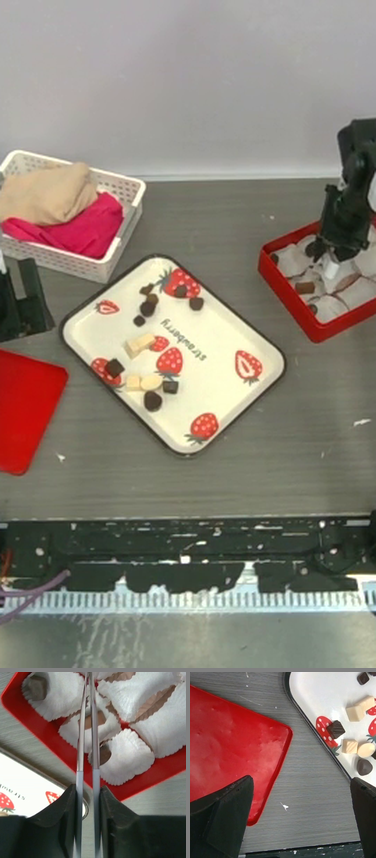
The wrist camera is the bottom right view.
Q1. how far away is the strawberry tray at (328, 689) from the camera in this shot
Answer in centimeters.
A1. 31.9 cm.

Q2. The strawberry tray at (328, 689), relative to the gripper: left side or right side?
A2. Right.

